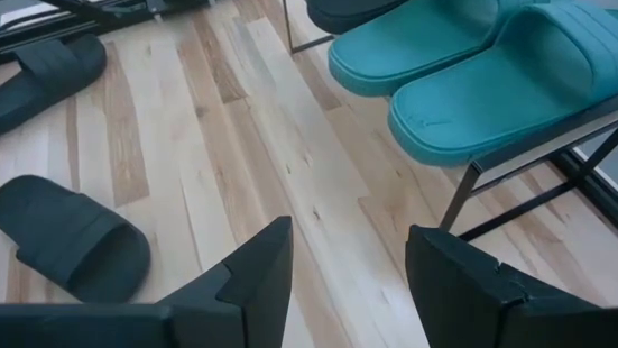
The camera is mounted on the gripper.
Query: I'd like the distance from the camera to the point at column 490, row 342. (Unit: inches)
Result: around 2.5 inches
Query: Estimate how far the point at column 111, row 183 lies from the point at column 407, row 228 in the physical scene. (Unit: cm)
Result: around 39.6 centimeters
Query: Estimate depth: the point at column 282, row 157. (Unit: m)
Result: around 0.498 meters
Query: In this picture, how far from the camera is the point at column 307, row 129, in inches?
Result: around 20.5 inches
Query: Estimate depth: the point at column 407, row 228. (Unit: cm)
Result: around 42.6 centimeters
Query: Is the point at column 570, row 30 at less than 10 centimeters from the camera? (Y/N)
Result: N
